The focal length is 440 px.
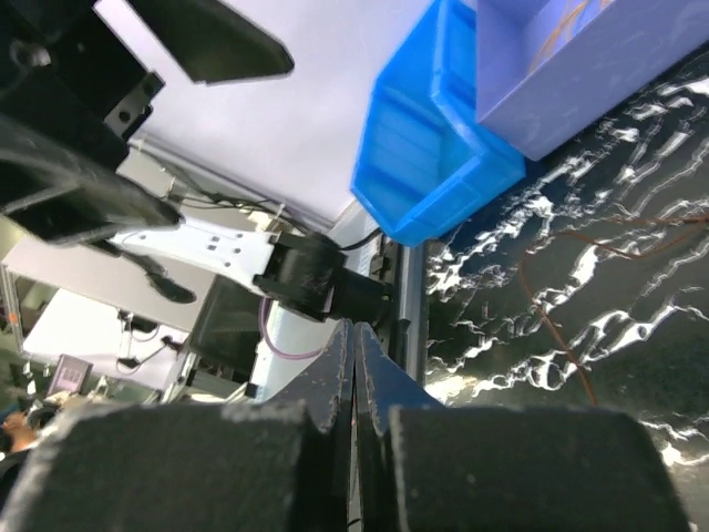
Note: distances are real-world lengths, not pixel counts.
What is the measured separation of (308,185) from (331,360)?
736mm

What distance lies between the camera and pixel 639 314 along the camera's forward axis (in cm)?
25.0

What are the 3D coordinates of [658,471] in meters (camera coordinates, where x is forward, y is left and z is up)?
(0.031, -0.022, -0.014)

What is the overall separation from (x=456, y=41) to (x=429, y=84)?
143 millimetres

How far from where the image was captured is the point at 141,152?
72.3 centimetres

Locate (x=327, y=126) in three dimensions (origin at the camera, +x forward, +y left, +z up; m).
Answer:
(0.699, 0.051, 0.232)

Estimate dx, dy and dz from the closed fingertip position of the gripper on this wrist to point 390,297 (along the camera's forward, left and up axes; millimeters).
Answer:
(356, -38, -12)

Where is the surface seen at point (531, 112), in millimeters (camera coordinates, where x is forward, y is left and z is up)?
(340, -136, 125)

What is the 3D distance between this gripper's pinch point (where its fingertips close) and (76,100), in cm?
16.3

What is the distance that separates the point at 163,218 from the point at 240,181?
65.5 cm

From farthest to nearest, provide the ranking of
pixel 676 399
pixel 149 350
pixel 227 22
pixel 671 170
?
pixel 149 350
pixel 671 170
pixel 676 399
pixel 227 22

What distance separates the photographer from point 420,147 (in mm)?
544

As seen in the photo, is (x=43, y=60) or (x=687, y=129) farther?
(x=687, y=129)

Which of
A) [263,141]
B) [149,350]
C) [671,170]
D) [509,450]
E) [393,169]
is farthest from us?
[149,350]

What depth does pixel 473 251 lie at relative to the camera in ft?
1.377

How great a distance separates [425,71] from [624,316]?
0.400 metres

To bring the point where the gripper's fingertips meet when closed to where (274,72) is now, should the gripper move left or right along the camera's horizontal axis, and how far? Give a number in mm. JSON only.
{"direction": "left", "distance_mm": 35}

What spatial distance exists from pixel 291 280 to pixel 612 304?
0.295 m

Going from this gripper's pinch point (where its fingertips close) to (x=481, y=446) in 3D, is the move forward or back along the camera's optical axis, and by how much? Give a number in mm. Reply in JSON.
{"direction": "back", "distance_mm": 116}

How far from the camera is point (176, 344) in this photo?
302.0cm

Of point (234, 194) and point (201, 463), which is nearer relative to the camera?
point (201, 463)

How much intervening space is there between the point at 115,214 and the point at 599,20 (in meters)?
0.308

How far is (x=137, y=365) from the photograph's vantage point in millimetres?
2932

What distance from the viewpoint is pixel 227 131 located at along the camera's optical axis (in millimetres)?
736

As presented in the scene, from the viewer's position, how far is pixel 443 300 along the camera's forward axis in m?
0.430

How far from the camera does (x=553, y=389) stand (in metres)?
0.280

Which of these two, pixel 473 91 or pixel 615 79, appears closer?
pixel 615 79
